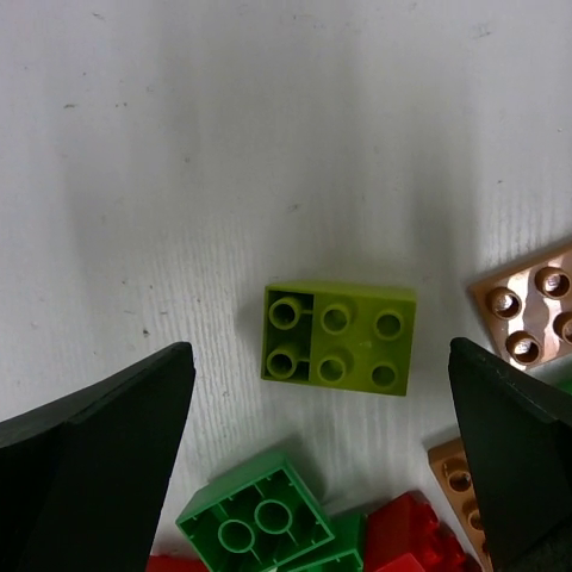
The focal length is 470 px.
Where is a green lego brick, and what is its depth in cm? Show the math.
Location: (333, 334)
Endpoints: (264, 329), (411, 343)
Apparent size = √((411 − 264)² + (343 − 329)²) = 148 px
True size ≈ 4.6 cm
Distance from the camera = focal length × true size ÷ apparent size = 470 × 4.6 ÷ 148 = 14.6 cm
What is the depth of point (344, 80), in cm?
15.1
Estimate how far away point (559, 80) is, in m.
0.14
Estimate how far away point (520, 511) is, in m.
0.09
